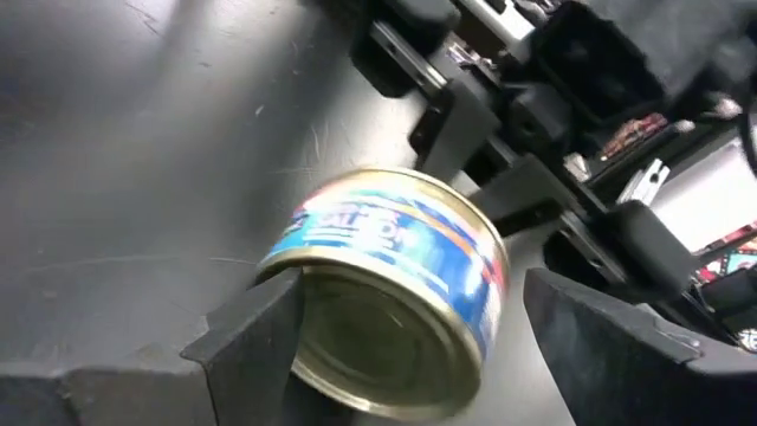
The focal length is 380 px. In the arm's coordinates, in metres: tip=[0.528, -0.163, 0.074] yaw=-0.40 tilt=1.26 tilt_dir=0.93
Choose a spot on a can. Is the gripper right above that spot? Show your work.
Can: at (395, 247)
Where the gripper would land: (363, 324)
Offset right in the image ≈ -0.013 m, after correcting for the viewing angle (in raw pixels, the point is right of the landing spot)
Offset up in the image ≈ 0.002 m
Image right, in the arm's axes = (cos(yaw), sin(yaw)) = (cos(-0.40), sin(-0.40)) = (0.921, -0.389)
Image up, in the arm's axes = (-sin(yaw), cos(yaw)) = (0.389, 0.921)
Move = offset right × image right + offset up × image up = -0.013 × (0.921, -0.389) + 0.002 × (0.389, 0.921) = (-0.011, 0.007) m
Target = tip + move = (0.528, -0.163) + (-0.011, 0.007) = (0.517, -0.156) m
Length of the move = √((-0.011)² + 0.007²) = 0.013 m
Lined up (within 0.02 m)? 0.013 < 0.02, so yes
